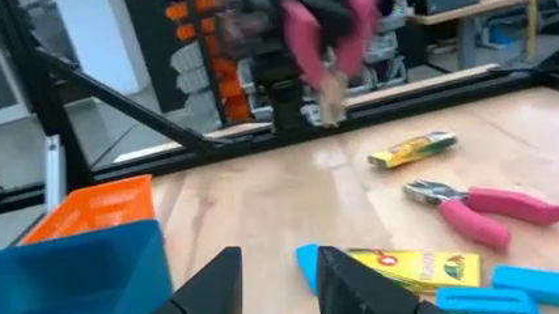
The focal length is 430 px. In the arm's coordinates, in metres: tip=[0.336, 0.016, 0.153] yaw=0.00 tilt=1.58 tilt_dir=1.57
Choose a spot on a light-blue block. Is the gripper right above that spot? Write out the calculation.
Light-blue block: pixel (557, 288)
Going straight down, the gripper lands: below the picture
Gap right in the picture ≈ 0.157 m
Gap up in the picture ≈ 0.130 m
Picture right, in the arm's axes = (cos(yaw), sin(yaw)) = (cos(0.00), sin(0.00)) = (1.000, 0.000)
Picture up, in the arm's axes = (-sin(yaw), cos(yaw)) = (0.000, 1.000)
Move = gap right * picture right + gap up * picture up = 0.157 * (1.000, 0.000) + 0.130 * (0.000, 1.000) = (0.157, 0.130) m
Target = tip + move = (0.336, 0.016) + (0.157, 0.130) = (0.493, 0.146) m
Distance to move = sqrt(0.157^2 + 0.130^2) = 0.204 m
Lined up (within 0.02 m)? 0.204 >= 0.02, so no
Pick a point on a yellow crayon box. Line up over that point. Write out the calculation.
Yellow crayon box: pixel (423, 271)
Going straight down, the gripper lands: below the picture
Gap right in the picture ≈ 0.091 m
Gap up in the picture ≈ 0.172 m
Picture right, in the arm's axes = (cos(yaw), sin(yaw)) = (cos(0.00), sin(0.00)) = (1.000, 0.000)
Picture up, in the arm's axes = (-sin(yaw), cos(yaw)) = (0.000, 1.000)
Move = gap right * picture right + gap up * picture up = 0.091 * (1.000, 0.000) + 0.172 * (0.000, 1.000) = (0.091, 0.172) m
Target = tip + move = (0.336, 0.016) + (0.091, 0.172) = (0.427, 0.188) m
Distance to move = sqrt(0.091^2 + 0.172^2) = 0.195 m
Lined up before the move (within 0.02 m)? 0.195 >= 0.02, so no
